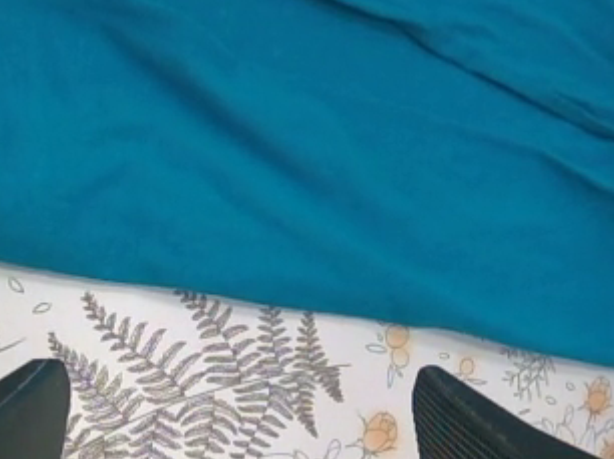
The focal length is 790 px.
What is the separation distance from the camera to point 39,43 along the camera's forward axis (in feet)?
0.928

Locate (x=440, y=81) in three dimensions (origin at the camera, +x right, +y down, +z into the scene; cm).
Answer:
(6.3, -7.0, 38.5)

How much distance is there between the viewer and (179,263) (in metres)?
0.300

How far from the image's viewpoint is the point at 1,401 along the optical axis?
11.4 centimetres

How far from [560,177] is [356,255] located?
0.136 metres

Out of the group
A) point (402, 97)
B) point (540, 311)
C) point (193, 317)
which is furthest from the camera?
point (540, 311)

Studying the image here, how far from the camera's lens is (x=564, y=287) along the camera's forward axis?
407mm

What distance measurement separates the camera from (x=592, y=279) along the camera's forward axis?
418 millimetres

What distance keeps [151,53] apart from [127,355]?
11.6 centimetres

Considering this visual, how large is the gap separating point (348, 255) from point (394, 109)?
0.244 feet

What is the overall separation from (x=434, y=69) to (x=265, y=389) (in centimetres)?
17.3

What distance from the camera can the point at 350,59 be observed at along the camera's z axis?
0.359 metres

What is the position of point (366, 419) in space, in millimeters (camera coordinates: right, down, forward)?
(26, 83, 341)

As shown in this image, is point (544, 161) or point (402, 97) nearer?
point (402, 97)

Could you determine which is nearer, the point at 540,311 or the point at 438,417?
the point at 438,417

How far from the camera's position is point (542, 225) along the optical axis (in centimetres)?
40.5

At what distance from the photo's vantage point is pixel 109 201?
0.944 ft

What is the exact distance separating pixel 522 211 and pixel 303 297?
0.134m

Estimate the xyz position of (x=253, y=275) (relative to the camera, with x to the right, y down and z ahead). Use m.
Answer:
(-0.022, 0.019, 0.316)

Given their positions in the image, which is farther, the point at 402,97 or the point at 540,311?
the point at 540,311

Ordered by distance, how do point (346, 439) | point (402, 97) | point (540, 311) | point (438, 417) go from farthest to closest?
point (540, 311)
point (402, 97)
point (346, 439)
point (438, 417)

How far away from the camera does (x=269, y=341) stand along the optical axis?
1.056 feet

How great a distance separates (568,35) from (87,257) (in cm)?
28.4
